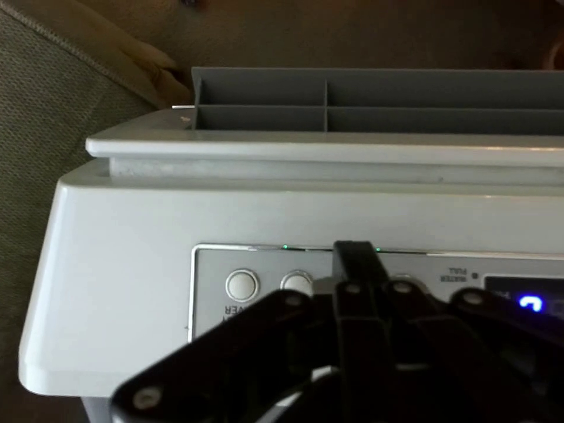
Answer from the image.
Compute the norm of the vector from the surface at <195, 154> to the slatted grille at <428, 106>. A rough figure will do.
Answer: The surface at <195, 154> and the slatted grille at <428, 106> sit about 14 centimetres from each other.
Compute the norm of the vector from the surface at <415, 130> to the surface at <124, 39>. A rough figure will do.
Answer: The surface at <415, 130> and the surface at <124, 39> sit about 71 centimetres from each other.
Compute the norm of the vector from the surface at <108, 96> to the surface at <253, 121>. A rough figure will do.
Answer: The surface at <108, 96> and the surface at <253, 121> sit about 16 centimetres from each other.
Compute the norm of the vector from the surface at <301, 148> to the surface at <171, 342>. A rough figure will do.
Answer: The surface at <301, 148> and the surface at <171, 342> sit about 11 centimetres from each other.
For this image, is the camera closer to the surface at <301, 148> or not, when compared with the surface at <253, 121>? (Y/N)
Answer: Y
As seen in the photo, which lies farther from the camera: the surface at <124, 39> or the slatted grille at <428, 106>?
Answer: Between the surface at <124, 39> and the slatted grille at <428, 106>, the more distant from the lens is the surface at <124, 39>.
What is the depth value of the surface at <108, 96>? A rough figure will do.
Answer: The distance between the lens and the surface at <108, 96> is 35 centimetres.
